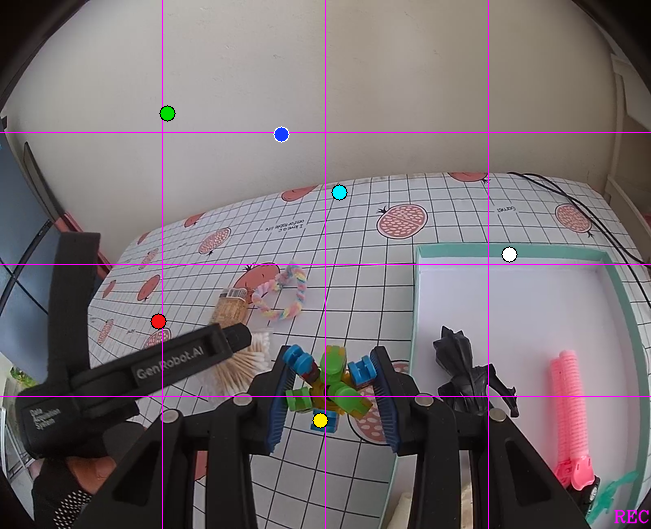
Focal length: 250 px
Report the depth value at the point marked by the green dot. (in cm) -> ~38.5 centimetres
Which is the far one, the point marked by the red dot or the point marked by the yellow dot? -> The point marked by the red dot
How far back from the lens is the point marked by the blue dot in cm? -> ~40.8 centimetres
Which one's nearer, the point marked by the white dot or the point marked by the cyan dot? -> The point marked by the white dot
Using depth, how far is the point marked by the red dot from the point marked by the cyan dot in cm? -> ~36.1 centimetres
